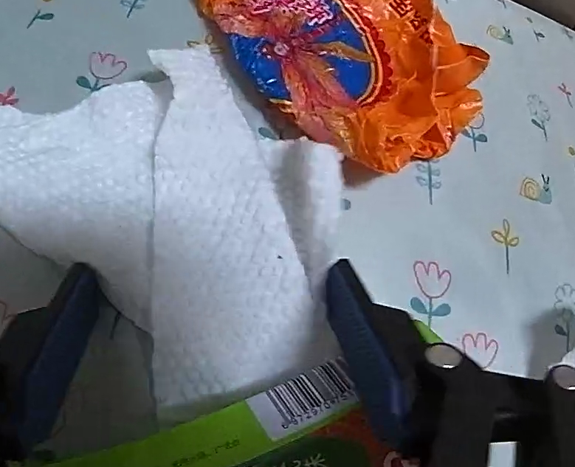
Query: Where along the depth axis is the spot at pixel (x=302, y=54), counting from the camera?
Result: It's about 0.151m away.
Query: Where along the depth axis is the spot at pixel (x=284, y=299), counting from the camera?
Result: It's about 0.121m away.
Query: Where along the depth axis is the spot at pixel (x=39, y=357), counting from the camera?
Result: It's about 0.077m away.
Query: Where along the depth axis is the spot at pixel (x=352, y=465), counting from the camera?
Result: It's about 0.095m away.
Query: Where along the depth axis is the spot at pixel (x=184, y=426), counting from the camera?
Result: It's about 0.094m away.
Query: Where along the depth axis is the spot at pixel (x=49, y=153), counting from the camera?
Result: It's about 0.121m away.
